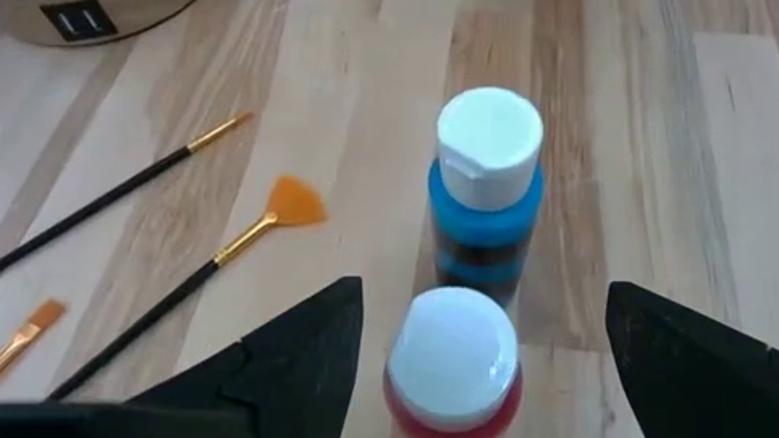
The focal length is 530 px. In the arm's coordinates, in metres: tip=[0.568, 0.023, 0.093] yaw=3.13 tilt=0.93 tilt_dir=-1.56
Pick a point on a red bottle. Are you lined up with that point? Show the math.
Red bottle: at (453, 367)
Where the gripper would land, going straight down: (475, 405)
Error right in the picture ~ -0.008 m
Error up in the picture ~ -0.014 m (measured in the arm's xy plane; from this camera angle, the point appears above the landing spot)
Picture right, in the arm's axes = (cos(yaw), sin(yaw)) = (cos(3.13), sin(3.13)) = (-1.000, 0.012)
Picture up, in the arm's axes = (-sin(yaw), cos(yaw)) = (-0.012, -1.000)
Move = error right * picture right + error up * picture up = -0.008 * (-1.000, 0.012) + (-0.014) * (-0.012, -1.000) = (0.008, 0.014) m
Goal = tip + move = (0.568, 0.023) + (0.008, 0.014) = (0.576, 0.037) m
Length of the move = sqrt(0.008**2 + 0.014**2) = 0.016 m
Lined up (within 0.02 m)? 0.016 < 0.02, so yes
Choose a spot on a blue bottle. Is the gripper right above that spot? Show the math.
Blue bottle: at (487, 193)
Where the gripper would land, going straight down: (475, 405)
Error right in the picture ~ 0.002 m
Error up in the picture ~ 0.033 m
Picture right, in the arm's axes = (cos(yaw), sin(yaw)) = (cos(3.13), sin(3.13)) = (-1.000, 0.012)
Picture up, in the arm's axes = (-sin(yaw), cos(yaw)) = (-0.012, -1.000)
Move = error right * picture right + error up * picture up = 0.002 * (-1.000, 0.012) + 0.033 * (-0.012, -1.000) = (-0.002, -0.033) m
Goal = tip + move = (0.568, 0.023) + (-0.002, -0.033) = (0.566, -0.010) m
Length of the move = sqrt((-0.002)**2 + (-0.033)**2) = 0.033 m
Lined up (within 0.02 m)? 0.033 >= 0.02, so no
